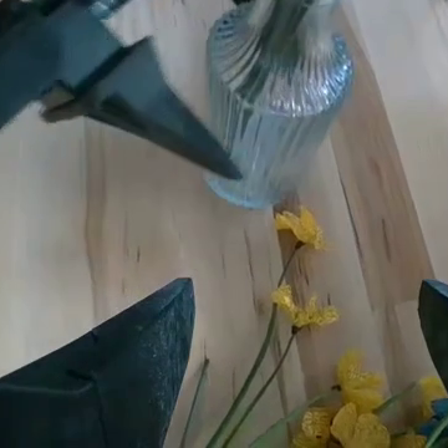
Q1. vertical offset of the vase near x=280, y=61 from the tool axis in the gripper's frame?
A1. Shift 0.060 m up.

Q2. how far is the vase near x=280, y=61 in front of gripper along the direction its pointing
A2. About 0.059 m along the axis.

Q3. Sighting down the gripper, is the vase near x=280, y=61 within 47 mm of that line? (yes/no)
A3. no

